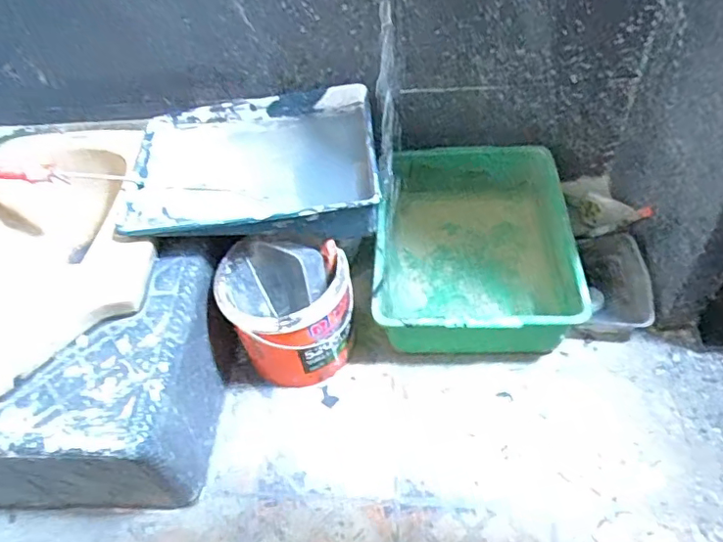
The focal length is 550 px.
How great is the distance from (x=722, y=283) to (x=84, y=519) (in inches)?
36.70

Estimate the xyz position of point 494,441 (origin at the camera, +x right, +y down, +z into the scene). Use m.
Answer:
(0.187, 0.241, 0.771)

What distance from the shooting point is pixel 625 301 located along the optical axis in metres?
0.873

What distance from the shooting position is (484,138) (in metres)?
0.984

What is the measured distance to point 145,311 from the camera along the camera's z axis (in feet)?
2.381

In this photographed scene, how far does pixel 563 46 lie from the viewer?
87.5 cm

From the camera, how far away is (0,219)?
89.0 centimetres

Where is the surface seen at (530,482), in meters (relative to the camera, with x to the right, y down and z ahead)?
(0.227, 0.284, 0.732)

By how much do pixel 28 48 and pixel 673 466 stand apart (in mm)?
1179

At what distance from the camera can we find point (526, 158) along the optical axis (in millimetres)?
1001

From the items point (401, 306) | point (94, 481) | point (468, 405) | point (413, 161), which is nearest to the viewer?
point (94, 481)

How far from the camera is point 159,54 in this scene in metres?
0.913

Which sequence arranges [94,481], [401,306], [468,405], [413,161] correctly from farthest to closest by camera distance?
[413,161] > [401,306] > [468,405] > [94,481]

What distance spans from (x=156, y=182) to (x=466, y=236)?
0.540 metres

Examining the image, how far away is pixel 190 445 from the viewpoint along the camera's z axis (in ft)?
2.399

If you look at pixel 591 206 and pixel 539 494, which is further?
pixel 591 206

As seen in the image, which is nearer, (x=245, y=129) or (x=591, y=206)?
(x=245, y=129)

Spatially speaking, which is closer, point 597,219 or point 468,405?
point 468,405

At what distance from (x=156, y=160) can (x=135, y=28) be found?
22.9 cm

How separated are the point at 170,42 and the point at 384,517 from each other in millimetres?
799

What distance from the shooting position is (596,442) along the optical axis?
75.7cm

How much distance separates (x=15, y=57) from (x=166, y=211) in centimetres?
44.1

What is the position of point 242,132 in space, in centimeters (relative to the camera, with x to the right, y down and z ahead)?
(-19.6, -22.9, 90.1)
